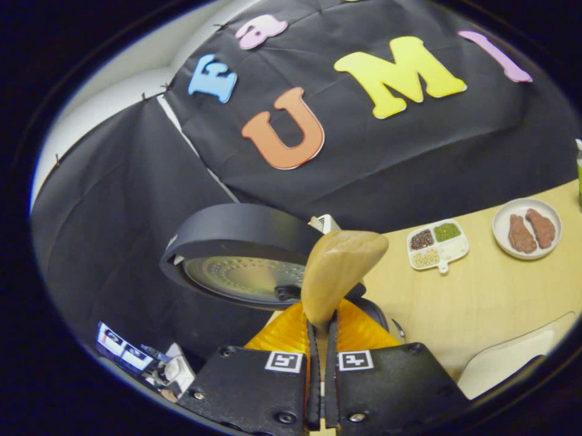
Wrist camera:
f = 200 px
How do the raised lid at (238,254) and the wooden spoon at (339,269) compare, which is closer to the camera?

the wooden spoon

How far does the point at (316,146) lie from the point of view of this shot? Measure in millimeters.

roughly 631 mm

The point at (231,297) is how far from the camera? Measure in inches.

roughly 10.9 in

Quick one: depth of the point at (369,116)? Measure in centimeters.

roughly 49.8 cm

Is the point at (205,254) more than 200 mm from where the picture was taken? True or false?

false

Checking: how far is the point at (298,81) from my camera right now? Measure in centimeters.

roughly 51.4 cm

